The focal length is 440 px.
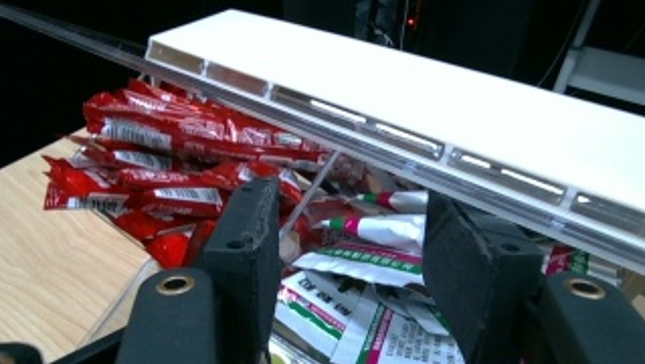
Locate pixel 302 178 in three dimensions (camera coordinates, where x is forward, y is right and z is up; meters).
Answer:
(0.219, -0.010, 0.001)

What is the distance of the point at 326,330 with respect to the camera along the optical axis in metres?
0.162

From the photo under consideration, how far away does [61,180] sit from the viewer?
196mm

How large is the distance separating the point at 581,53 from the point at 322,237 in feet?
5.589

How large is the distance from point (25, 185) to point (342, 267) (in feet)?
1.736

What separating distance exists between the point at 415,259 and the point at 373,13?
5.956 ft

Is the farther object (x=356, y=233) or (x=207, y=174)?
(x=207, y=174)

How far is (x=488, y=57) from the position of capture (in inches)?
62.78

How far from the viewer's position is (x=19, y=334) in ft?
1.246

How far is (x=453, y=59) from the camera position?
5.829ft

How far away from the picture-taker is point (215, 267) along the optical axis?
0.074 m

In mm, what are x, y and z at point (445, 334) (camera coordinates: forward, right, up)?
(159, 45, -56)

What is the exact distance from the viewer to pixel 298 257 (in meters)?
0.197

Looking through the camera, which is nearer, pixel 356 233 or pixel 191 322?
pixel 191 322

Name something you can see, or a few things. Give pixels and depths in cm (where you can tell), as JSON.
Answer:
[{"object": "lid", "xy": [455, 122]}, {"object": "white sachets", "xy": [364, 312], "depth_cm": 17.6}]

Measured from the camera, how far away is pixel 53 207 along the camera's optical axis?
0.645ft

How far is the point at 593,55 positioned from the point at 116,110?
68.68 inches
